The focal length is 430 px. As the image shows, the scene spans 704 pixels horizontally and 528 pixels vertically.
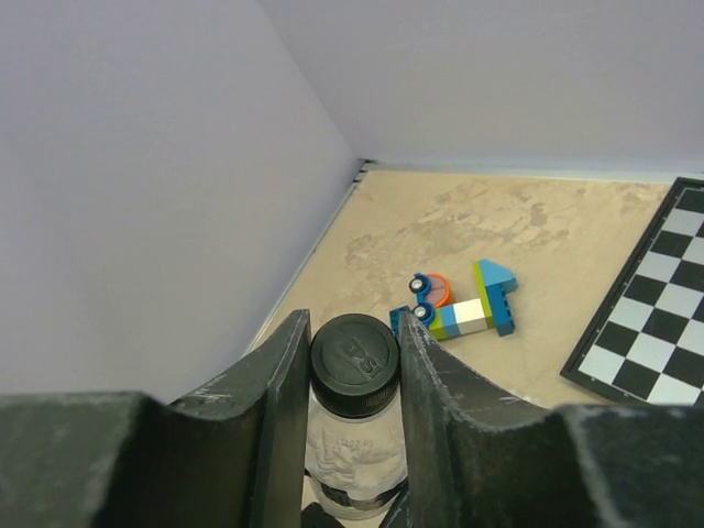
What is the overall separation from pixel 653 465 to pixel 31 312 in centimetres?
73.6

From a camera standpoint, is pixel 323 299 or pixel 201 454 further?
pixel 323 299

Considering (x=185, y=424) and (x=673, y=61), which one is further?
(x=673, y=61)

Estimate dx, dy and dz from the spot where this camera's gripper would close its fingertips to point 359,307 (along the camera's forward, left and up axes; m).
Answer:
(0.587, 0.001, -0.044)

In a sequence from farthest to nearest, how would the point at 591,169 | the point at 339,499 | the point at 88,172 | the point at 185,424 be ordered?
1. the point at 591,169
2. the point at 88,172
3. the point at 339,499
4. the point at 185,424

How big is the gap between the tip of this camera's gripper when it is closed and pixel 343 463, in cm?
5.7

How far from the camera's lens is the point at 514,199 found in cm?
70.4

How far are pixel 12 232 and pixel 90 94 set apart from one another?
215 millimetres

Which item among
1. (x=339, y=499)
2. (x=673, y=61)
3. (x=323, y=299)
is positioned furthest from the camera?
(x=323, y=299)

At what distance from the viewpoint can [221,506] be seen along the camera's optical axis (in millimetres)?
60

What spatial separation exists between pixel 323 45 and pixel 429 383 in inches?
31.64

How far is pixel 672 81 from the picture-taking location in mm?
515

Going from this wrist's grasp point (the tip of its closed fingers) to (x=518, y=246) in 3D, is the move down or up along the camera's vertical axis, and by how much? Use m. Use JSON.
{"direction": "up", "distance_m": 0.054}

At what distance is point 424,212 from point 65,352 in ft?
2.018

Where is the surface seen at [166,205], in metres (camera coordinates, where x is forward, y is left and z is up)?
(0.701, 0.316, 0.107)

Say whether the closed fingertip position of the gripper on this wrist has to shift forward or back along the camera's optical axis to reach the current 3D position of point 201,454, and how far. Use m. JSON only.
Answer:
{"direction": "back", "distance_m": 0.096}

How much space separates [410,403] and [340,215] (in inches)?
32.03

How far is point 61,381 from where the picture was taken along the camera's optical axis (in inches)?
24.85

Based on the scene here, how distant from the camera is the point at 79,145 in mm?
597

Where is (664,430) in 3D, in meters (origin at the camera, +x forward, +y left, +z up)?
(0.032, -0.023, -0.012)

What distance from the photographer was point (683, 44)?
1.568 feet

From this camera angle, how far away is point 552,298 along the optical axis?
577 mm

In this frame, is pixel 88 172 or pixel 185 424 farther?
pixel 88 172

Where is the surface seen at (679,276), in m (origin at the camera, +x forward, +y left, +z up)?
(0.494, -0.368, -0.007)

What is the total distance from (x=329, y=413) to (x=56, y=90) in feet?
2.103

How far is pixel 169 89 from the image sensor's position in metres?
0.673

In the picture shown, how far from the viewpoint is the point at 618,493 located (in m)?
0.029
